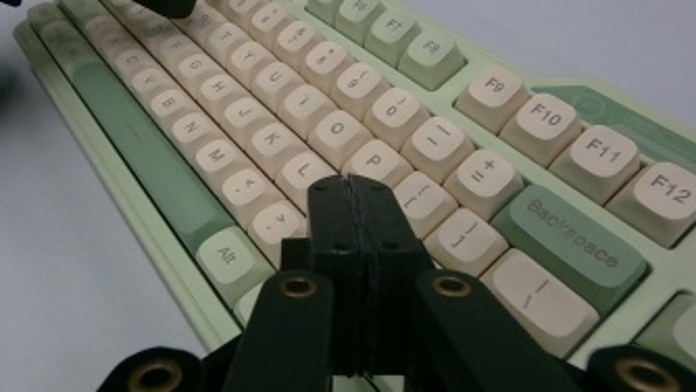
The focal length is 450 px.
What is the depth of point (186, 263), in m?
0.149
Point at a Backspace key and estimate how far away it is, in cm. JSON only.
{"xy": [567, 236], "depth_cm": 12.1}
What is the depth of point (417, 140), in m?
0.147
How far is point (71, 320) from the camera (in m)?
0.170
